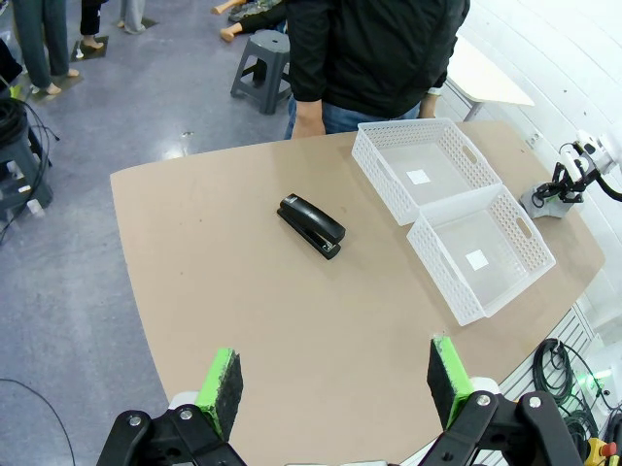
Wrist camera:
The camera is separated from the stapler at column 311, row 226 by 54.0 cm.
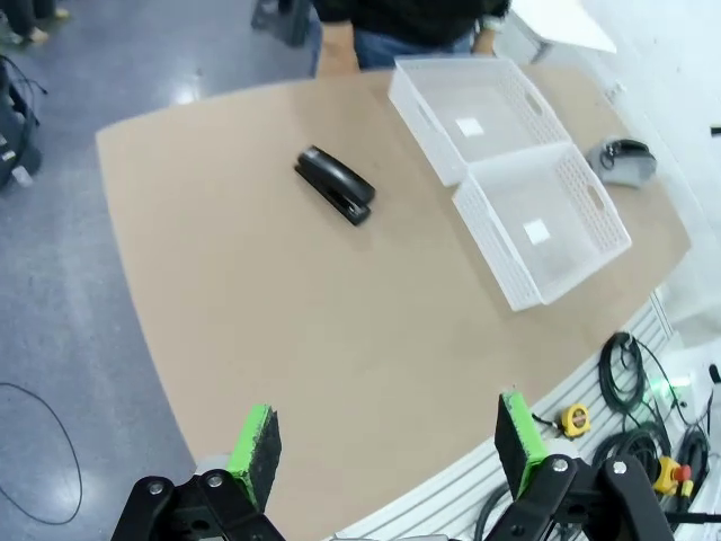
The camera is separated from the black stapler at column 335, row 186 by 50.4 cm.
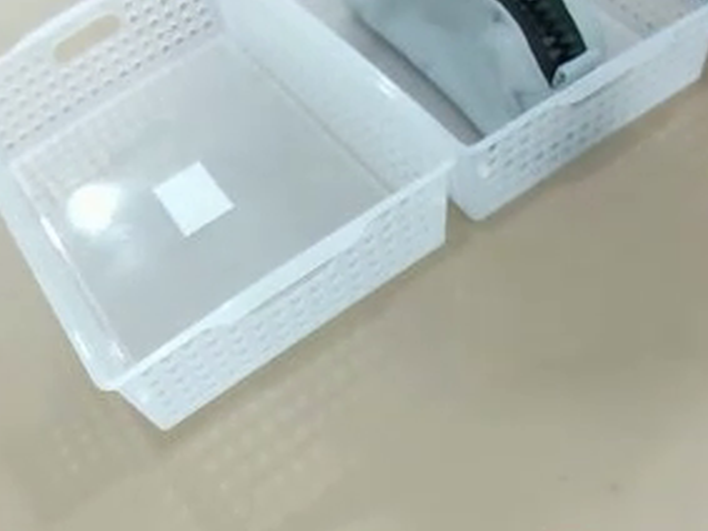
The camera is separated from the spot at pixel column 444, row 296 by 53.8 cm.
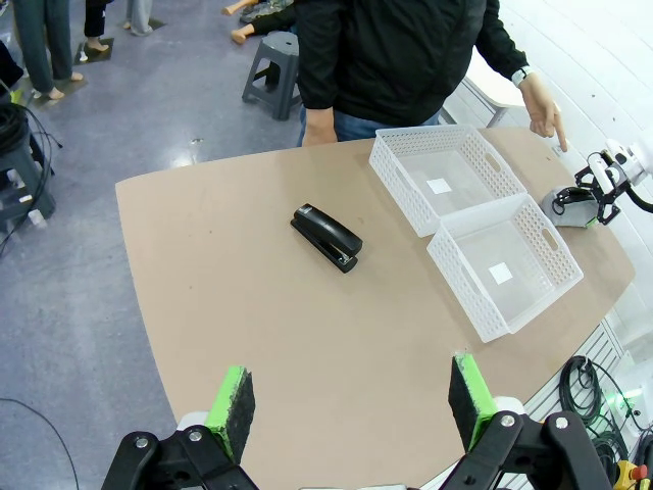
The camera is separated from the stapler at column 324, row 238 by 54.1 cm.
